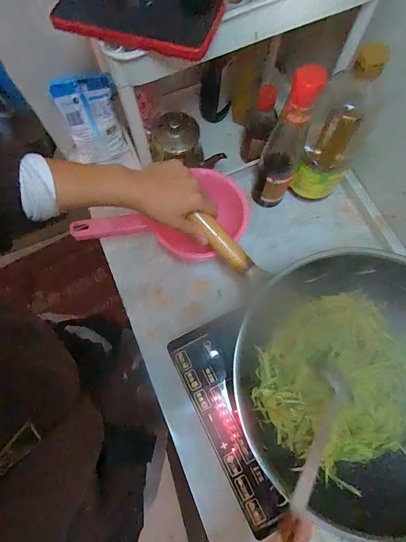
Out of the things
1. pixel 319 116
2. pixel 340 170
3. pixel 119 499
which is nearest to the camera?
pixel 119 499

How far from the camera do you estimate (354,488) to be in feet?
1.185

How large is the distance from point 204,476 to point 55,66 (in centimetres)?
73.1

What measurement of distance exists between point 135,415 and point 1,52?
2.018 ft

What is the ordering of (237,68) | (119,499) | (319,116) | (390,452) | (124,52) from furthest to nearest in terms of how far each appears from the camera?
1. (237,68)
2. (319,116)
3. (390,452)
4. (119,499)
5. (124,52)

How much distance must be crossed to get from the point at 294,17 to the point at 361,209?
12.79 inches

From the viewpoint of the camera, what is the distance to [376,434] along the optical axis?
0.391m

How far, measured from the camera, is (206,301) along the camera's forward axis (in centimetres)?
54.0

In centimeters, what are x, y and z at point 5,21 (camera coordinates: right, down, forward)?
(-29.0, -36.5, 43.8)

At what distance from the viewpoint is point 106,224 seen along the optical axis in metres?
0.460

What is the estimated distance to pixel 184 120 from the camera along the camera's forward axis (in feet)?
1.577

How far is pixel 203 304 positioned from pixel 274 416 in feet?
0.719

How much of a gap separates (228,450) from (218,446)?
0.014m

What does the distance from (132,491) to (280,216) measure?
0.487 m

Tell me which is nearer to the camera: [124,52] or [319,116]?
[124,52]

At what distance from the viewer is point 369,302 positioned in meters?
0.433

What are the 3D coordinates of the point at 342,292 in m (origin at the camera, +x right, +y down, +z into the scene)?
(0.205, 0.032, 0.439)

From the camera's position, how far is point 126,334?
40.1 centimetres

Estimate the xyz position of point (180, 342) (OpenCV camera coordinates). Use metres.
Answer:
(-0.034, 0.111, 0.457)

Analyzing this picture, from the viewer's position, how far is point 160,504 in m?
0.633

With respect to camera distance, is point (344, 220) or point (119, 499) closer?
point (119, 499)

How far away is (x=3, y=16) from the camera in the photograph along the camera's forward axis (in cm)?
43.3

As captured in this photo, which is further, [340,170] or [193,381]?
[340,170]
